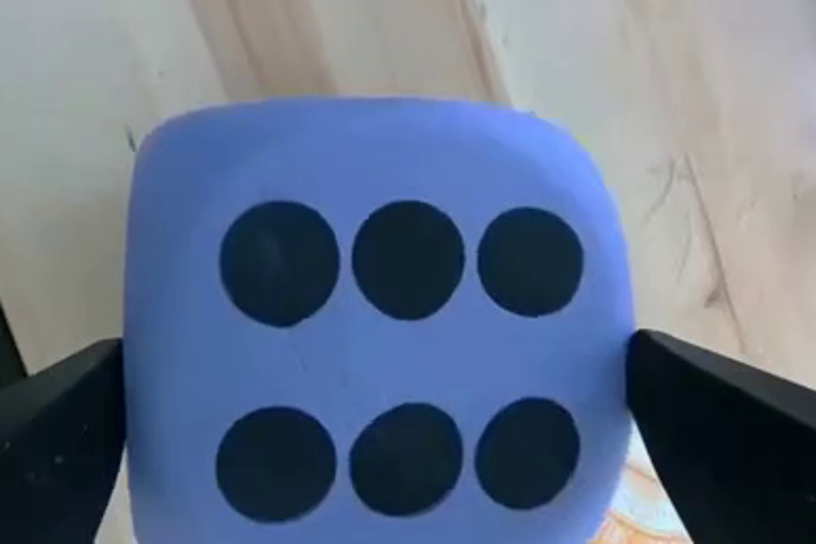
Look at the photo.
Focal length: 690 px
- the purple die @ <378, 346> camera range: 0.099 meters
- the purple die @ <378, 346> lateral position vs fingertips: 0.004 meters to the left
